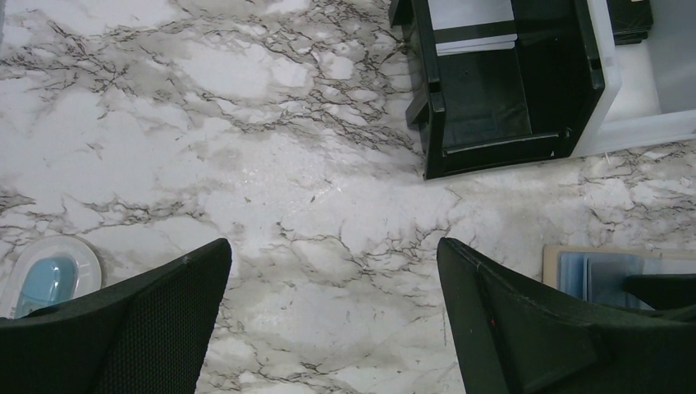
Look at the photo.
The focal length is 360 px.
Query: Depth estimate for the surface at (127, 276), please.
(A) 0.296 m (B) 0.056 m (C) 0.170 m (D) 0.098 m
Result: (A) 0.296 m
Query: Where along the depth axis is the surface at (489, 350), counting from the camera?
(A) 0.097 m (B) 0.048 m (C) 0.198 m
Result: (A) 0.097 m
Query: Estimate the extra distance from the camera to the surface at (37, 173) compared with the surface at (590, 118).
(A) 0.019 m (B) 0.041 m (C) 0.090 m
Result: (B) 0.041 m
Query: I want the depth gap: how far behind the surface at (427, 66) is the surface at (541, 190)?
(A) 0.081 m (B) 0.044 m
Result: (A) 0.081 m
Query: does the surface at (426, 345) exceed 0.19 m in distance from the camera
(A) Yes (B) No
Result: (A) Yes
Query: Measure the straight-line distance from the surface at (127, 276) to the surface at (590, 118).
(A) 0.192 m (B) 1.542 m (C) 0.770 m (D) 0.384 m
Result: (D) 0.384 m
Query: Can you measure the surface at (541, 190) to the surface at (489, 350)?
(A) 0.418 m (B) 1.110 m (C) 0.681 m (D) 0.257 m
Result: (D) 0.257 m
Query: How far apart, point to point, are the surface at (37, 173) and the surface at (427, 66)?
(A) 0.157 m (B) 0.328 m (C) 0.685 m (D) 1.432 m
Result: (B) 0.328 m
